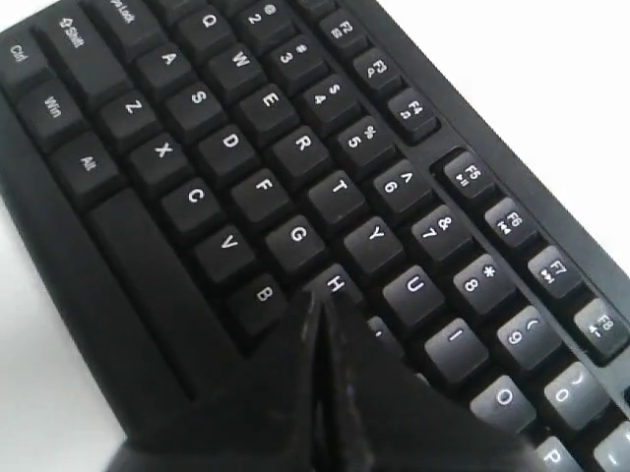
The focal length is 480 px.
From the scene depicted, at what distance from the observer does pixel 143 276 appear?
141 millimetres

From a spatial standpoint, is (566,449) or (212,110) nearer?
(566,449)

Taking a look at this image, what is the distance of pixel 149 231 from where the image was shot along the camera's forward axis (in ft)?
0.475

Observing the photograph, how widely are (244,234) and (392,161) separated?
52 mm

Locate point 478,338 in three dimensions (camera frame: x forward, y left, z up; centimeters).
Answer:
(13.9, -4.7, -3.5)

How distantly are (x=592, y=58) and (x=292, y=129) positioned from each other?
4.78 inches

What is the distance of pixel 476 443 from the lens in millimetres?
55

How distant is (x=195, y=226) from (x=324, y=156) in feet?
0.148

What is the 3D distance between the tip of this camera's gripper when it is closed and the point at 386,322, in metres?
0.028

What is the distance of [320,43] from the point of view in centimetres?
16.8

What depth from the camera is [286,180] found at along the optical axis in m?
0.152

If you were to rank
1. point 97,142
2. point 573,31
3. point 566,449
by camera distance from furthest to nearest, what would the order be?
1. point 573,31
2. point 97,142
3. point 566,449

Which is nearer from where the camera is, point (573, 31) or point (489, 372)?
point (489, 372)

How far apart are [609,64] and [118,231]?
0.187 metres

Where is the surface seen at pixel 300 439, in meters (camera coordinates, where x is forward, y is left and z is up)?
(0.055, 0.001, -0.025)

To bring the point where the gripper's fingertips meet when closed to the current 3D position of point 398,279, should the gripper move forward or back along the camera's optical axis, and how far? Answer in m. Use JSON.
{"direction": "forward", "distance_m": 0.021}

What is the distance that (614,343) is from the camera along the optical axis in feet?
0.445

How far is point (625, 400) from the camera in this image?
0.440ft

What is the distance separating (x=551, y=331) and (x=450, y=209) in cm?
4.4

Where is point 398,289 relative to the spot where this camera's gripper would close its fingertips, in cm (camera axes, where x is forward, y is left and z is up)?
(2.0, -2.3, 1.3)

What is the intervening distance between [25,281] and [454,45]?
176mm

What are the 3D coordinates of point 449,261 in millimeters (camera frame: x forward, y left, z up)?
(144, -40, -13)

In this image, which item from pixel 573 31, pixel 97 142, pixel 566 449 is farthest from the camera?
pixel 573 31

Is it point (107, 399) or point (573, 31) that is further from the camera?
point (573, 31)

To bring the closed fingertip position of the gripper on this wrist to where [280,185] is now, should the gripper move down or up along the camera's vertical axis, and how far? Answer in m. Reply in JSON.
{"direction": "up", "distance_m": 0.044}

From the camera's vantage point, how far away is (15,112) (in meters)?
0.160

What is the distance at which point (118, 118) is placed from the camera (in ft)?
0.512
